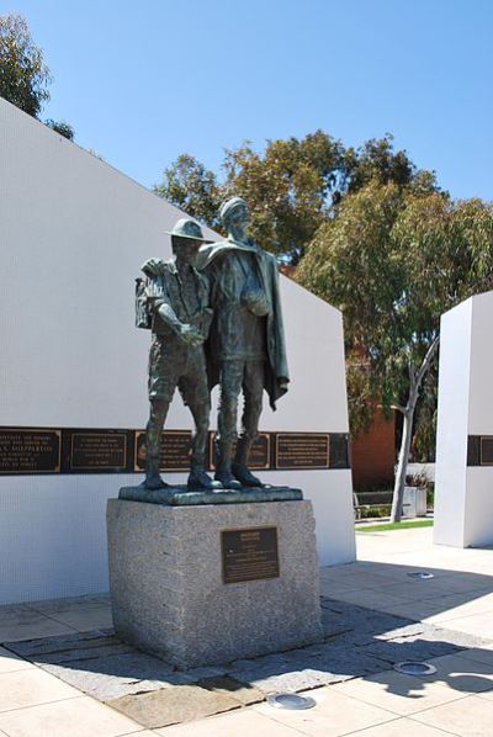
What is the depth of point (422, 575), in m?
9.352
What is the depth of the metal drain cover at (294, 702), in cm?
469.9
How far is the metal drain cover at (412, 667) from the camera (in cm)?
542.2
